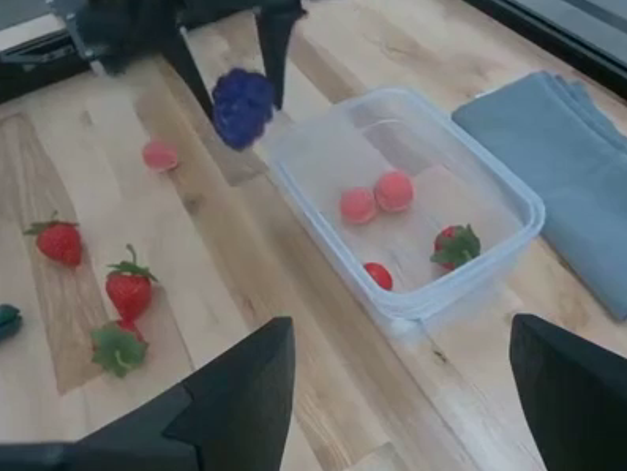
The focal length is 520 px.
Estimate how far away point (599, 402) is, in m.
0.07
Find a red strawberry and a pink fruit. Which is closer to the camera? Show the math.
Red strawberry: pixel (457, 242), depth ≈ 36.4 cm
Pink fruit: pixel (394, 187), depth ≈ 41.1 cm
Depths: 36.4 < 41.1
Closer to the camera: red strawberry
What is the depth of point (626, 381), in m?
0.07
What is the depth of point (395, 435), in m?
0.32
